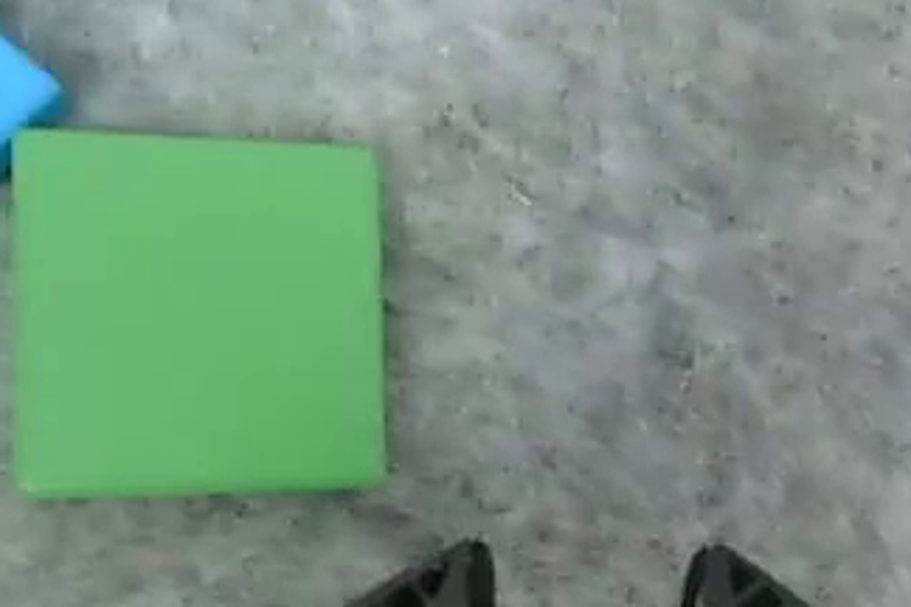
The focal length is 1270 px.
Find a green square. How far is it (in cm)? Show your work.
Pixel: (195, 279)
Edges: (15, 313), (380, 313)
Apparent span = 380 - 15 = 365 px
True span: about 3.5 cm
Depth = focal length * true span / apparent span = 1270 * 3.5 / 365 = 12.2 cm
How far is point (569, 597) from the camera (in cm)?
14.5
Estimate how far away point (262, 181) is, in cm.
13.2
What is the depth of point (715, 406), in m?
0.15
